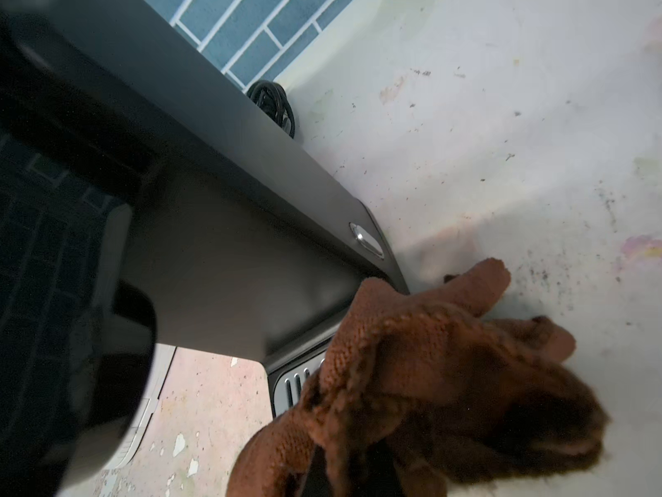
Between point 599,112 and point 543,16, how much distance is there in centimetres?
9.7

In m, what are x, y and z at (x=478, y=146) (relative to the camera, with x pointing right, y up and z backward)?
(0.107, 0.068, -0.199)

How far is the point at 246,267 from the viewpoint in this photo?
0.135 metres

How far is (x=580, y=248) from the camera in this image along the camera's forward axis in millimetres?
141

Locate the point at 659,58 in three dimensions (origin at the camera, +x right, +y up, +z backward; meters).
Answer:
(0.183, 0.099, -0.151)

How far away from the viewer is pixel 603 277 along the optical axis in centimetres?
13.1

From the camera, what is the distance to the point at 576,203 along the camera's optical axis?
14.9cm

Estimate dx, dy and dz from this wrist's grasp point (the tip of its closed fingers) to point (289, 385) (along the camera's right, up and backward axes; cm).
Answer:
(-3.4, -3.6, -10.0)

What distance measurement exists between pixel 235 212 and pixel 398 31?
1.022 feet

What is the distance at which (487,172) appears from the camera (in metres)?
0.188

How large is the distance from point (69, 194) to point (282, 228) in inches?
2.64

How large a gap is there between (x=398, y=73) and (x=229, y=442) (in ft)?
1.186

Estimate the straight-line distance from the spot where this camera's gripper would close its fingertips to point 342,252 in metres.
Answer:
0.075

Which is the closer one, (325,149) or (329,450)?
(329,450)

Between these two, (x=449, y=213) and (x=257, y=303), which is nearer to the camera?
(x=257, y=303)

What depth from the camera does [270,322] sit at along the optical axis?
17.8 cm

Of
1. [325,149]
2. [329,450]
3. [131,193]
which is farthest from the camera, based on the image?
[325,149]

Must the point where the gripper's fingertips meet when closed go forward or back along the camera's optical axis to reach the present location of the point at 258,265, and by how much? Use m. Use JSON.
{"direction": "forward", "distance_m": 0.043}

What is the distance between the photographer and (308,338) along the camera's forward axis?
0.197 metres

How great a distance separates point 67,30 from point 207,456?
0.967 ft

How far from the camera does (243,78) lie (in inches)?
19.78

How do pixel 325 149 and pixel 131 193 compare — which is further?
pixel 325 149

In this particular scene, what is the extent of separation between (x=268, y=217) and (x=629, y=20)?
9.68 inches

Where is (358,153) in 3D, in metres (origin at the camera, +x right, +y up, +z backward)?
(0.028, 0.086, -0.277)

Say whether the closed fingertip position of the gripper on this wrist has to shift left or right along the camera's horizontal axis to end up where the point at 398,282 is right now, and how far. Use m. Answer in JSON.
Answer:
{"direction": "right", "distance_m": 0.040}

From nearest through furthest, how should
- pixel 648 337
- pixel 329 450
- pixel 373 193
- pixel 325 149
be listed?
1. pixel 329 450
2. pixel 648 337
3. pixel 373 193
4. pixel 325 149

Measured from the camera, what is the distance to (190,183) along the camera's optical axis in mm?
97
